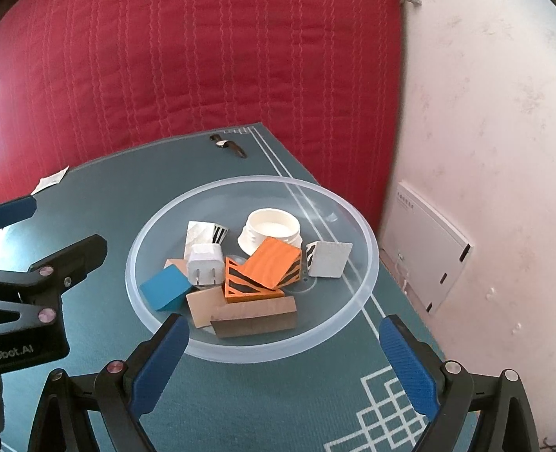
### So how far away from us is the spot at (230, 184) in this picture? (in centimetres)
About 29.4 centimetres.

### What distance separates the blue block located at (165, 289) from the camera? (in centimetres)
About 17.5 centimetres.

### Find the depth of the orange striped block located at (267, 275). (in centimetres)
About 17.1 centimetres.

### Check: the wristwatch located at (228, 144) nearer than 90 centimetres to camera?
Yes.

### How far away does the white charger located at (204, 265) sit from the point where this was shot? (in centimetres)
About 18.1 centimetres.

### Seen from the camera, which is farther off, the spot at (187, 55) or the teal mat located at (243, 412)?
The spot at (187, 55).

